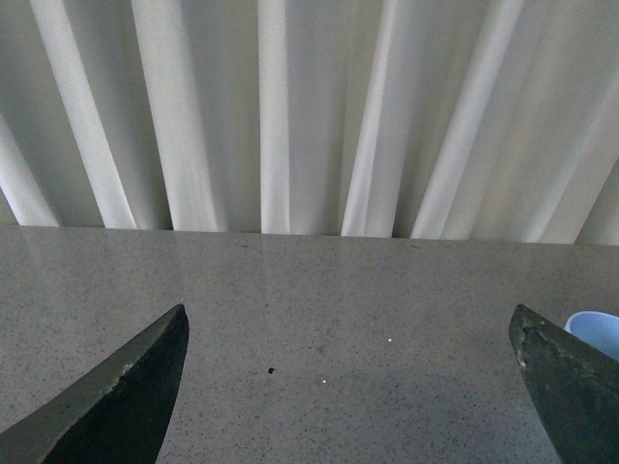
Operator: How far is the surface at x=19, y=159 away from the surface at x=232, y=130 in cm? Leave out the unit.
Robot: 33.7
Operator: How far is the surface at x=387, y=155 away from the surface at x=192, y=116 in cm? Leave out the unit.
Robot: 28.2
Operator: How far is the surface at x=272, y=41 away from the surface at x=39, y=131 in cm? Leave out the unit.
Robot: 40.7
Operator: Camera distance of the surface at x=39, y=131 in cm? Leave out the unit.
Robot: 60.1
